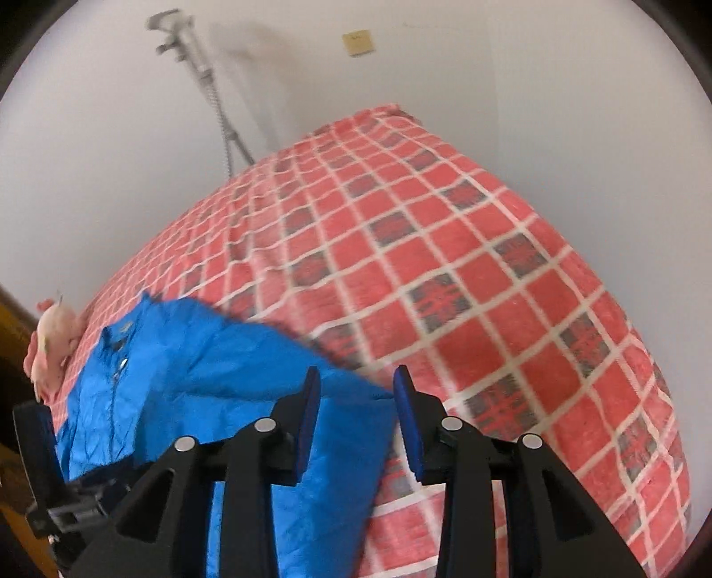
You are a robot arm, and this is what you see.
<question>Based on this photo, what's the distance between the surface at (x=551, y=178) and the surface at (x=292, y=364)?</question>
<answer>1.11 m</answer>
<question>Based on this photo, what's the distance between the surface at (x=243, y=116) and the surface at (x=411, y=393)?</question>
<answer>0.96 m</answer>
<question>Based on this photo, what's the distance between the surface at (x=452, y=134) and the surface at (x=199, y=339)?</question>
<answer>1.11 m</answer>
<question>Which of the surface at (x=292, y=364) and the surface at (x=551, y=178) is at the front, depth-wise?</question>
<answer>the surface at (x=292, y=364)</answer>
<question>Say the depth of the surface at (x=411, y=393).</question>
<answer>0.09 m</answer>
